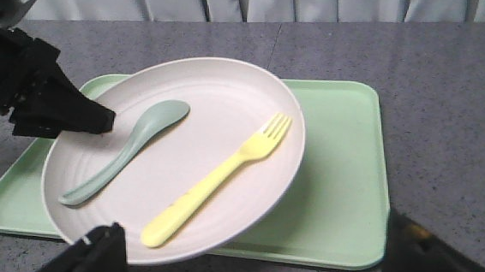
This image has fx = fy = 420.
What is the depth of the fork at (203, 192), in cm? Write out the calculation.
Physical span ≈ 15.7 cm
Edges: (144, 244), (290, 119)
Span in pixels = √((290 − 144)² + (244 − 119)²) = 192 px
Depth = focal length × physical span / span in pixels = 420 × 15.7 / 192 = 34.3 cm
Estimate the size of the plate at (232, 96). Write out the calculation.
Physical span ≈ 21.7 cm
Edges: (60, 234), (288, 89)
Span in pixels = √((288 − 60)² + (234 − 89)²) = 270 px
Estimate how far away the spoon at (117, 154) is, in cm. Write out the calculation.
Physical span ≈ 14.3 cm
Edges: (62, 203), (179, 100)
Span in pixels = √((179 − 62)² + (203 − 100)²) = 156 px
Depth = focal length × physical span / span in pixels = 420 × 14.3 / 156 = 38.5 cm
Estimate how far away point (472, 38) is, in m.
0.606
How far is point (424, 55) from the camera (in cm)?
58.1
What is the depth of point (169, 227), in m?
0.318
